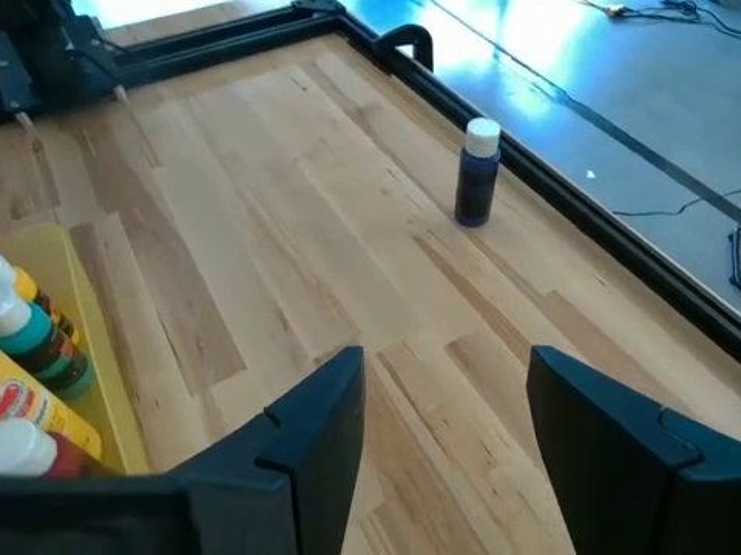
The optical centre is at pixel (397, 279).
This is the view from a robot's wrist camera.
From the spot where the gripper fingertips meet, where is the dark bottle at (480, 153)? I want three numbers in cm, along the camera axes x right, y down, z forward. 5.0, -12.1, 30.2
